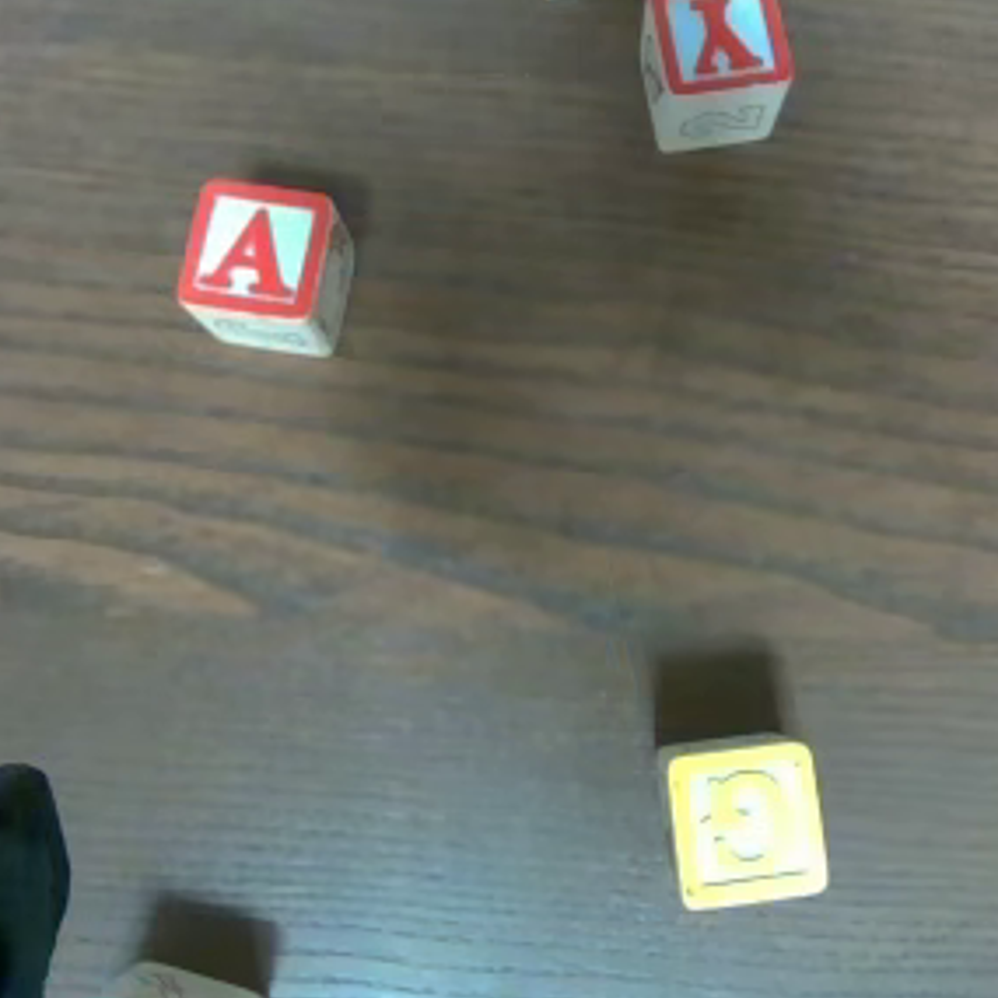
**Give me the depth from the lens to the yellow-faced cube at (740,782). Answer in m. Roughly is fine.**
~0.23 m

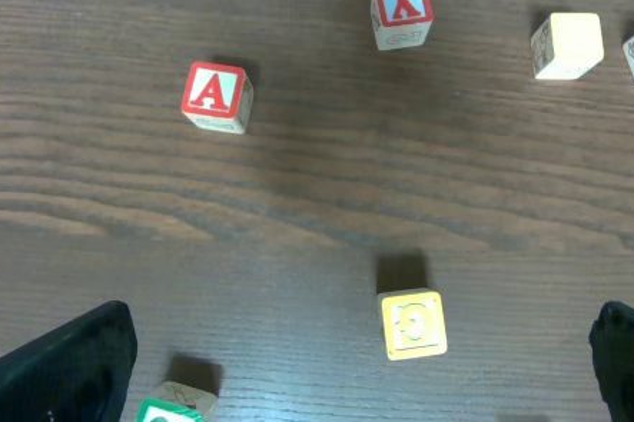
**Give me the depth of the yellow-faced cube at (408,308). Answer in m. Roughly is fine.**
~0.23 m

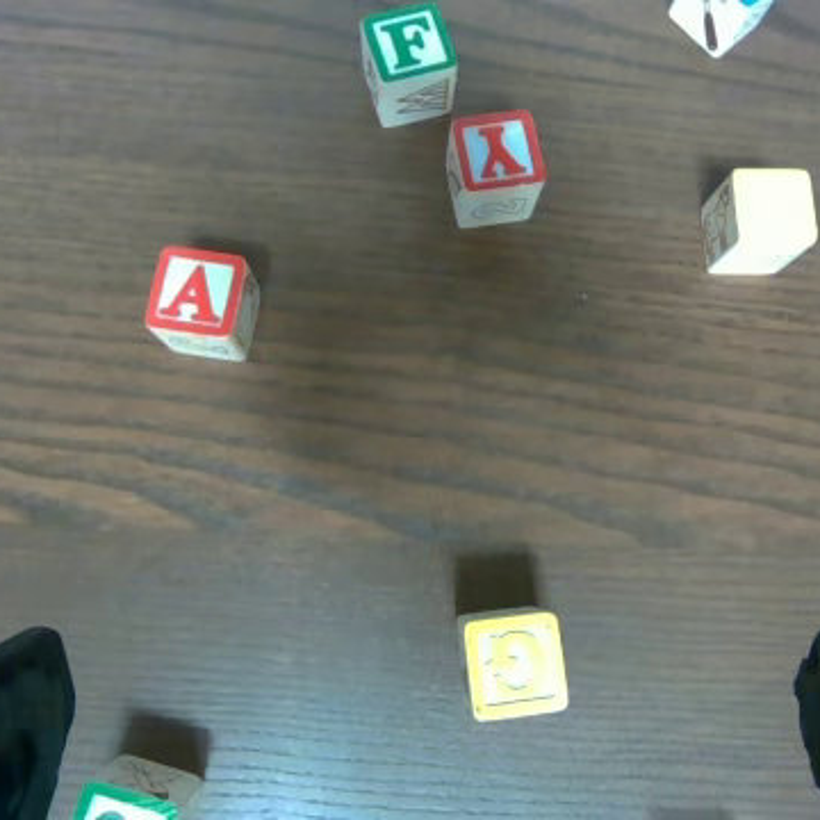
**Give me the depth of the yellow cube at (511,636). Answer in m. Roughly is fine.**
~0.23 m

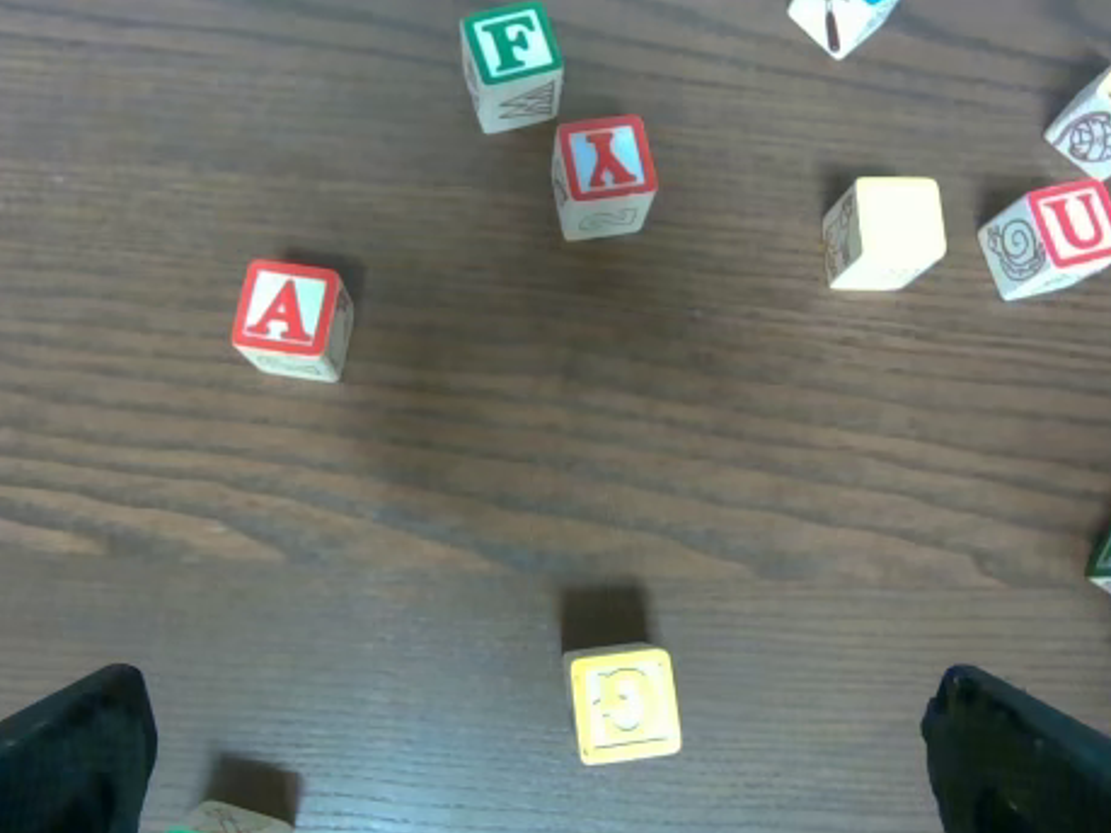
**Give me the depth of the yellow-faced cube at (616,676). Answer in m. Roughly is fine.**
~0.23 m

